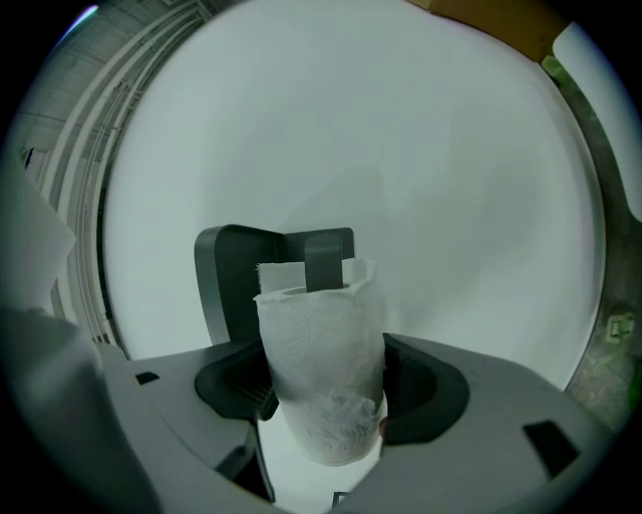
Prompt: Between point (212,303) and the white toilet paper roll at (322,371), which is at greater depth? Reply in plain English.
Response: In terms of distance to the camera, between point (212,303) and the white toilet paper roll at (322,371) the larger belongs to point (212,303).

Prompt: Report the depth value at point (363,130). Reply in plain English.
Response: Point (363,130) lies at roughly 5.9 inches from the camera.

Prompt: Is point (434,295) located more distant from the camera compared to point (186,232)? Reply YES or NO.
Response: NO

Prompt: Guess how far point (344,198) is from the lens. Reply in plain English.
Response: The estimated depth of point (344,198) from the camera is 6.3 inches.

